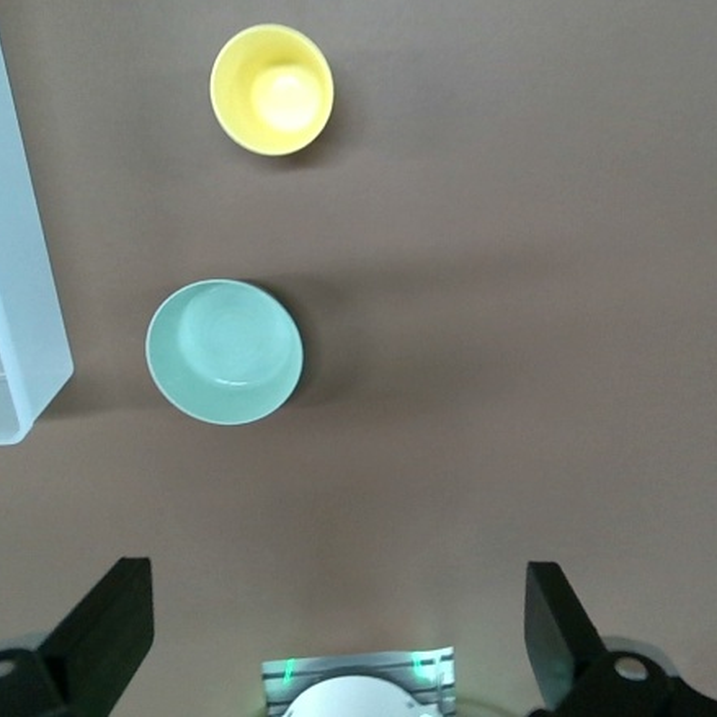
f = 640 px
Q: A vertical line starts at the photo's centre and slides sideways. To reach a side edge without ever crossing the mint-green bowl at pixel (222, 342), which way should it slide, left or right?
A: right
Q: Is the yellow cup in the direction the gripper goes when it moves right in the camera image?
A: no
